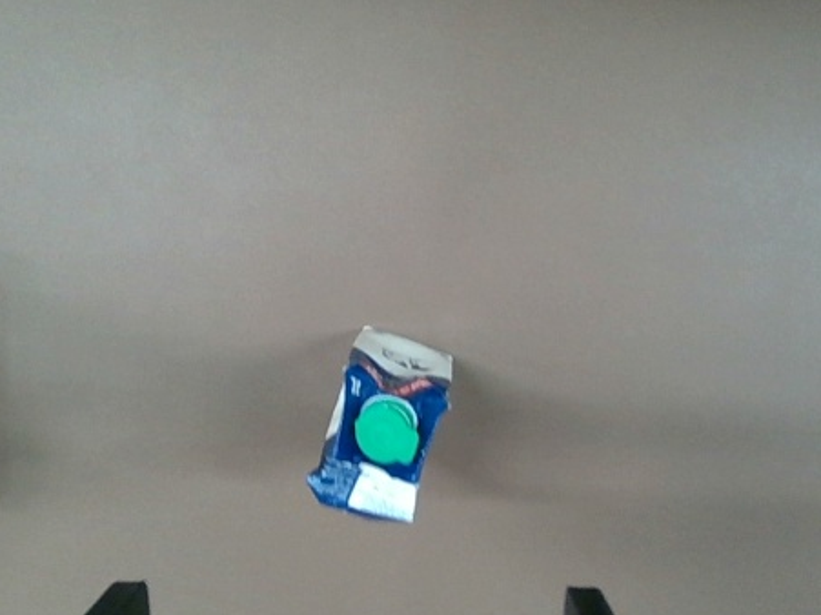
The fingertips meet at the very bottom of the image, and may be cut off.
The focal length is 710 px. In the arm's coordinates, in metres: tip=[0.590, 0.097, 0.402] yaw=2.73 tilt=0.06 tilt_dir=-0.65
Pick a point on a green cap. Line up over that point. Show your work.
Green cap: pixel (388, 423)
Spot straight below the gripper: (408, 423)
Gap right in the image ~ -0.010 m
Gap up in the image ~ 0.000 m
Image right, in the arm's axes = (cos(yaw), sin(yaw)) = (cos(2.73), sin(2.73)) = (-0.916, 0.400)
Image up, in the arm's axes = (-sin(yaw), cos(yaw)) = (-0.400, -0.916)
Move = gap right * image right + gap up * image up = -0.010 * (-0.916, 0.400) + 0.000 * (-0.400, -0.916) = (0.009, -0.004) m
Goal = tip + move = (0.590, 0.097) + (0.009, -0.004) = (0.599, 0.093) m
Length of the move = sqrt(0.009**2 + (-0.004)**2) = 0.010 m
Lined up already (within 0.02 m)? 0.010 < 0.02, so yes
